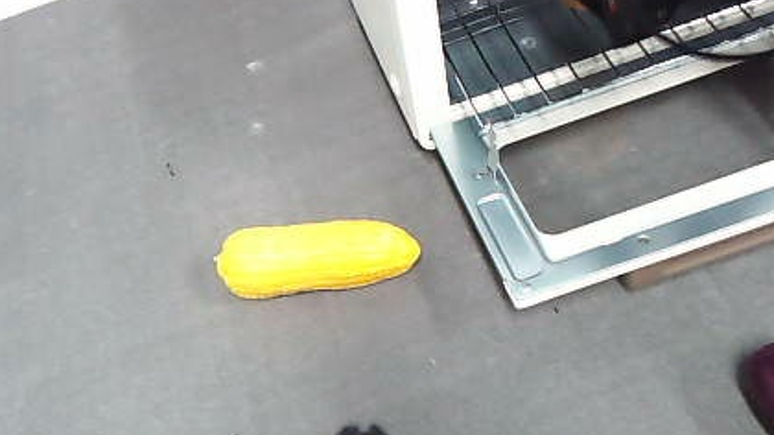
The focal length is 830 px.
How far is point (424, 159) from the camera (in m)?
0.623
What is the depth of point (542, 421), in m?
0.494
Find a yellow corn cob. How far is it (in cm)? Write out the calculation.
Position in the image: (266, 260)
Edges: (216, 265), (418, 250)
Apparent span = √((418 − 216)² + (265 − 250)²) = 203 px
True span ≈ 13.6 cm
Depth = focal length × true span ÷ apparent span = 830 × 13.6 ÷ 203 = 55.6 cm
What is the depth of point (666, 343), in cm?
50.6
